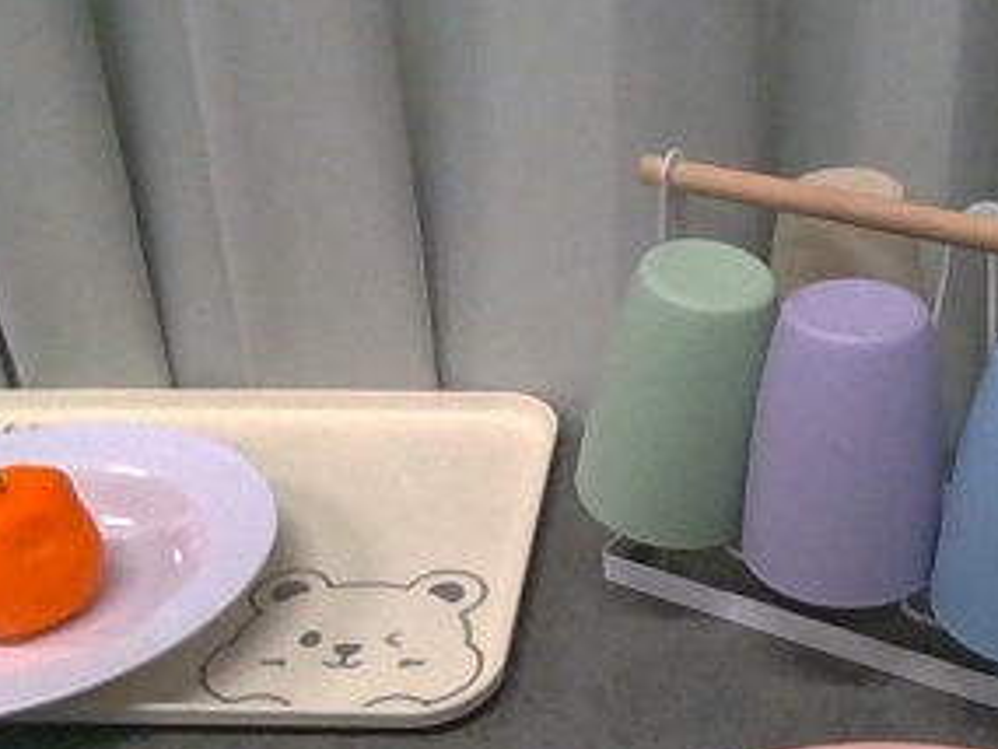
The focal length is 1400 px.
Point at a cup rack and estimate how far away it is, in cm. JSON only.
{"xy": [901, 642], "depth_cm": 57.6}
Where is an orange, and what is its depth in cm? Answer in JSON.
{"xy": [5, 544], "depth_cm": 56.9}
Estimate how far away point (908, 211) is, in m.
0.58
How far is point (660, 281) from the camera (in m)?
0.53
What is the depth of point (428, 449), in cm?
74.2
